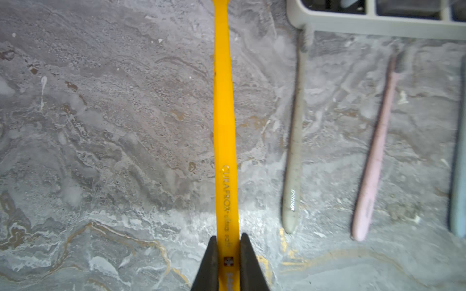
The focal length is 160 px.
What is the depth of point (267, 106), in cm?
16.1
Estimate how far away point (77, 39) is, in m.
0.146
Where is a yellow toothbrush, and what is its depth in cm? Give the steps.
Position in the image: (224, 108)
Edges: (214, 145), (235, 145)
Size in the image = 235 - 214 = 21 px
True size ≈ 1.0 cm
Depth = focal length * true size / size in the image = 160 * 1.0 / 21 = 7.6 cm
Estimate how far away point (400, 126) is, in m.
0.172
